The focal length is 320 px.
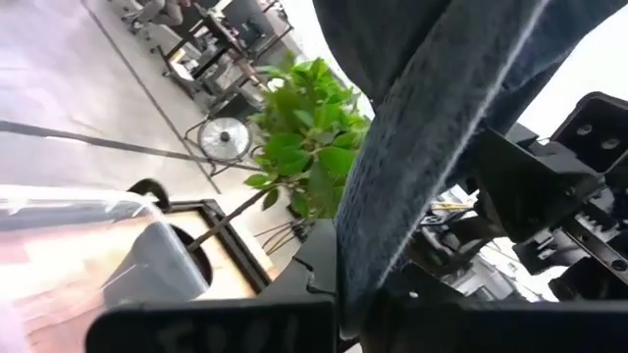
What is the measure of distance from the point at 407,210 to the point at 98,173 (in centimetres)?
219.5

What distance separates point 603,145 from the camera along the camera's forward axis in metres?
0.212

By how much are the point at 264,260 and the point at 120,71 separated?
301.2cm

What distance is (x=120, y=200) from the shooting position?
34.1 centimetres

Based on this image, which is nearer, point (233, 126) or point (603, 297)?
point (603, 297)

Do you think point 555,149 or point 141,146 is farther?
point 141,146

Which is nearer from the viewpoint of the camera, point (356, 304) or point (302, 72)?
point (356, 304)

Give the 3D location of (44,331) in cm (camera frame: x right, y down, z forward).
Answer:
(-28.7, 16.1, 33.2)

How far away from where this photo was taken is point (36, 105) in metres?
1.815

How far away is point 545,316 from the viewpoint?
0.036 m

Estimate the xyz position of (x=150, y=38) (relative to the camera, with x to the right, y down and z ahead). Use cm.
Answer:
(-215.1, -182.5, 407.7)

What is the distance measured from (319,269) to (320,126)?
0.915ft

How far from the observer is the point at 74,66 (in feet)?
7.909

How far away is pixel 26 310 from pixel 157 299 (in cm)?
12.3

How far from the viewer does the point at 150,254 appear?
1.263 feet

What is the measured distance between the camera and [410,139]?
66mm

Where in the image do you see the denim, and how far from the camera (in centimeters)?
[432, 128], 6.3 centimeters

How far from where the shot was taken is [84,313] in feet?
1.241
